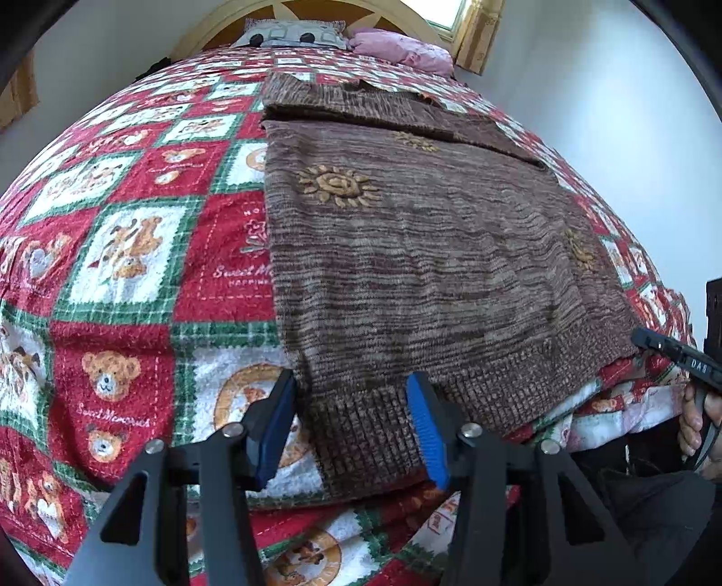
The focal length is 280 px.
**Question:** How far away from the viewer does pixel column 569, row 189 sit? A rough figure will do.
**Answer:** 35 centimeters

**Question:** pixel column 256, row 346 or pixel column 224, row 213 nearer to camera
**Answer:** Pixel column 256, row 346

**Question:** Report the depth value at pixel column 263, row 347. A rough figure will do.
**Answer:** 12 centimeters

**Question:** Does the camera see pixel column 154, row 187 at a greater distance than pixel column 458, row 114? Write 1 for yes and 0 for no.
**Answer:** 0

